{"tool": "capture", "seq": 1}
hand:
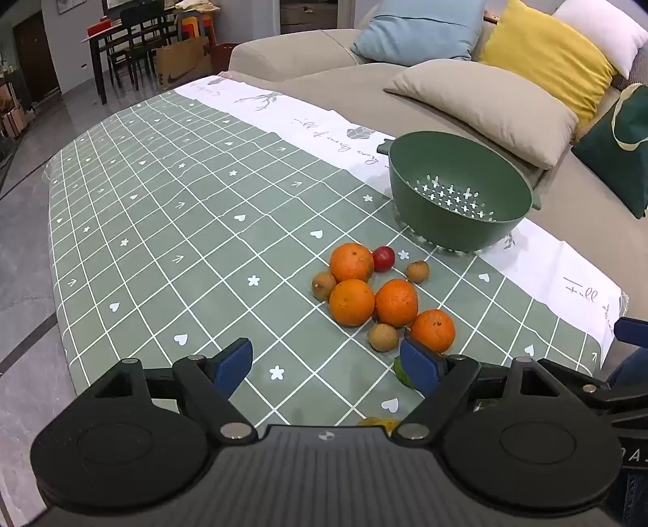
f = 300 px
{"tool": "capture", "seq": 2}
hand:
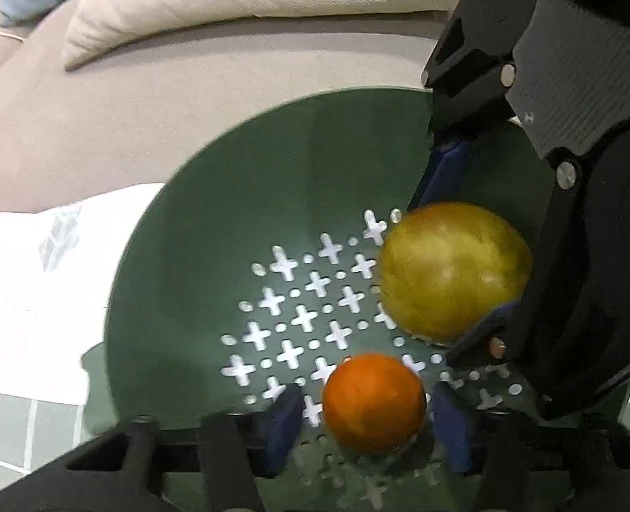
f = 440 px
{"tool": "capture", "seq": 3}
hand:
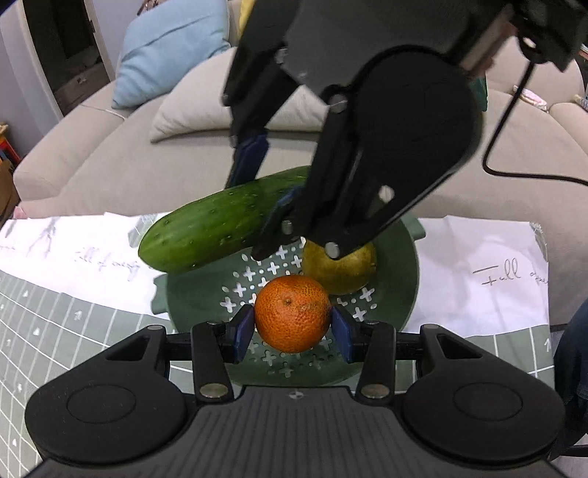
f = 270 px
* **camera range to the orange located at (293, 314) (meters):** 0.142
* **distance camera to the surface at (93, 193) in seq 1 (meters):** 0.427
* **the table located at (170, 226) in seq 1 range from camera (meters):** 0.374
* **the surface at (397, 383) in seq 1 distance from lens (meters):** 0.258
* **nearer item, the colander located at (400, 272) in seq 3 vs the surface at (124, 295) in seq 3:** colander located at (400, 272) in seq 3
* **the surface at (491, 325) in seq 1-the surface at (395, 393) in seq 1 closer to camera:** surface at (395, 393) in seq 1
